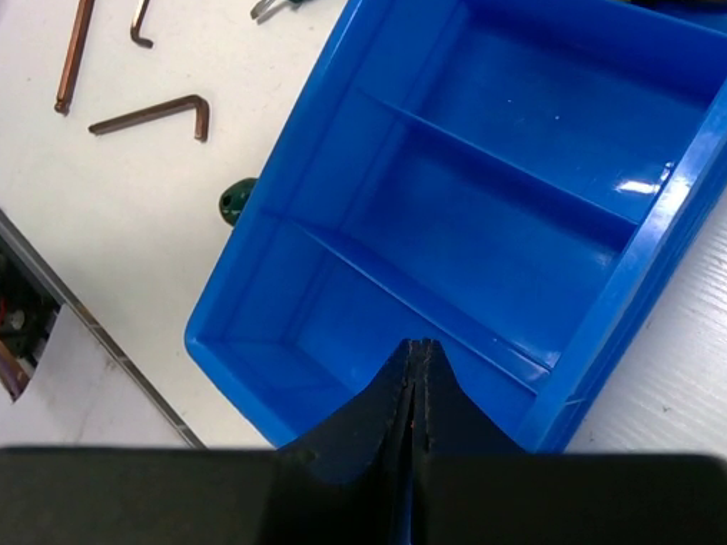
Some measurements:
Operator: Is the blue tray at (510, 145) too far for the gripper's fingertips, given they can travel 30 centimetres at most?
Robot: no
Operator: Someone wants to drag the dark brown L-shaped hex key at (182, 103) to the blue tray at (510, 145). Do they drag it right or left in the picture?
Robot: right
Operator: With the dark brown L-shaped hex key as the destination, does the blue tray at (510, 145) travel closer to the camera or farther from the camera?
Robot: farther
